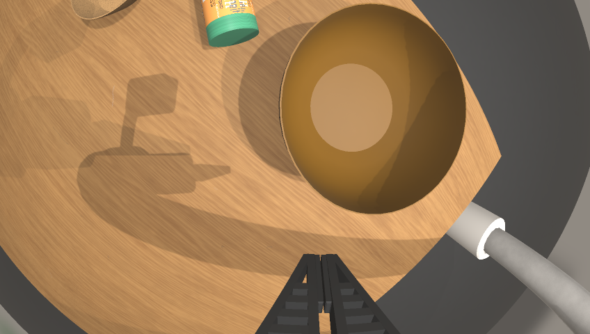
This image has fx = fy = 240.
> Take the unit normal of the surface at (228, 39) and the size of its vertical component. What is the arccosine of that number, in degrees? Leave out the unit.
90
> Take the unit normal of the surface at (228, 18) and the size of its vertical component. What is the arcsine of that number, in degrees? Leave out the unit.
90
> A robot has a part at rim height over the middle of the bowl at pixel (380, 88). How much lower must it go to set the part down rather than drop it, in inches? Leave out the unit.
3.1
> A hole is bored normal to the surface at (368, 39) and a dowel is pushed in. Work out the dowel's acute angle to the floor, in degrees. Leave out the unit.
34
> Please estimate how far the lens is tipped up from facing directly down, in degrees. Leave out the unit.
17
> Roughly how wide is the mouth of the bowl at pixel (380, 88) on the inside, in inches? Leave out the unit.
6.5
